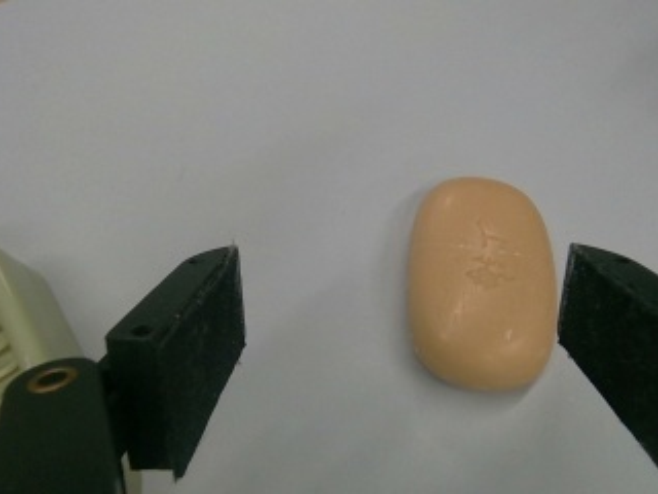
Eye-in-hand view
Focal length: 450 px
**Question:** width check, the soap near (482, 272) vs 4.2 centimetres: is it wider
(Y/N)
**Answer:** Y.

